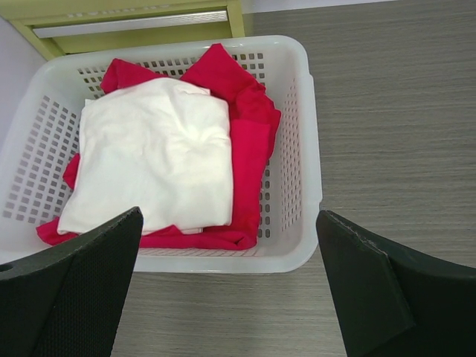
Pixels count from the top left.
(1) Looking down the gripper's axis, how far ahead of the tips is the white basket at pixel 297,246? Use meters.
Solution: 0.032 m
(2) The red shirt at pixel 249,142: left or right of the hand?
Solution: Right
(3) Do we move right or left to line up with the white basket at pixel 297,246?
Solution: Right
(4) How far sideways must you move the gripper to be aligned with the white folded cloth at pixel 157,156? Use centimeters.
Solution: 9.1 cm left
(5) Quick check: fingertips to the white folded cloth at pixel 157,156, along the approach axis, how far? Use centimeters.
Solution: 16.0 cm
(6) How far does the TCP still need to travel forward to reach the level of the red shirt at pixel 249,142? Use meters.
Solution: 0.177 m
